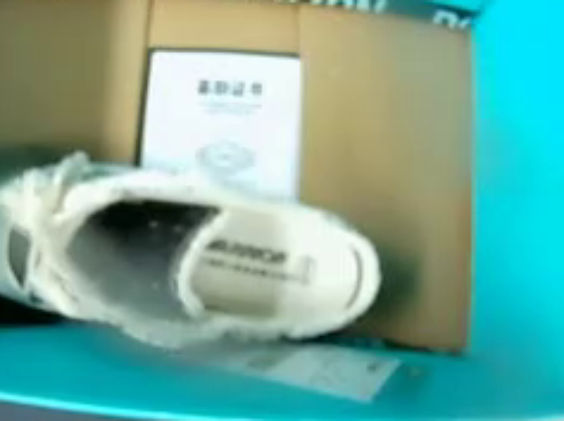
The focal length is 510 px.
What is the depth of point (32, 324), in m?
0.33
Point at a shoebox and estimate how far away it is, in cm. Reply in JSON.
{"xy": [13, 8], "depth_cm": 33.4}
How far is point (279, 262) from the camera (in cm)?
31.1
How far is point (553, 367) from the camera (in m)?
0.24
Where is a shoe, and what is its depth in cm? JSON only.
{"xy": [224, 253], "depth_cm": 31.2}
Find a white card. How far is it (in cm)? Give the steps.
Location: (220, 110)
Edge pixels: (143, 116), (300, 127)
Span in the image = √((300 - 143)² + (127 - 116)²) = 157 px
Real span ≈ 11.1 cm
Distance from the camera = focal length × real span / span in the image = 510 × 11.1 / 157 = 36.1 cm
